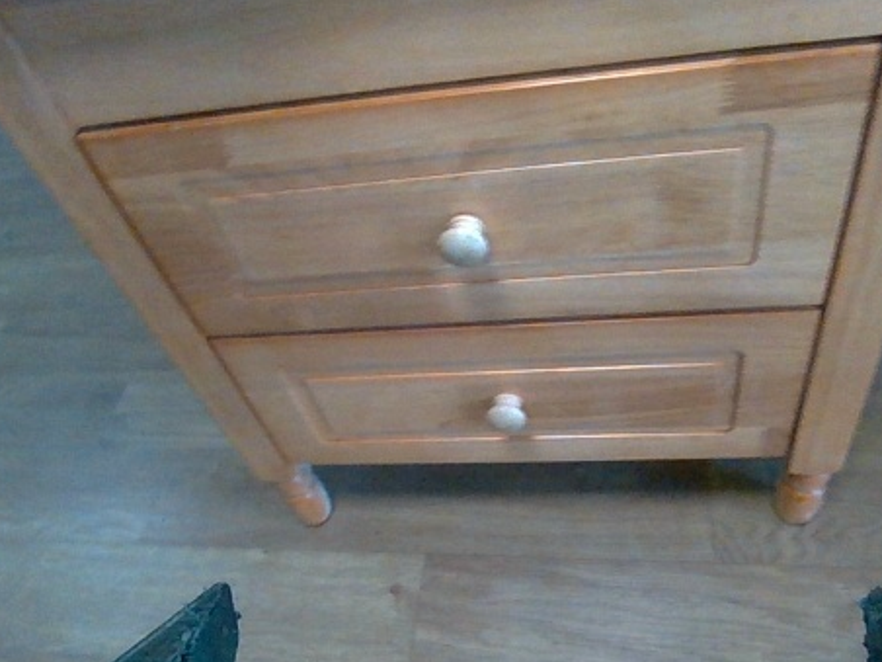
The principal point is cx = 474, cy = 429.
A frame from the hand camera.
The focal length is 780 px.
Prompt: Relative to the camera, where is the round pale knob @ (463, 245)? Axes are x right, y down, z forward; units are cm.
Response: -0.6, -9.2, 39.1

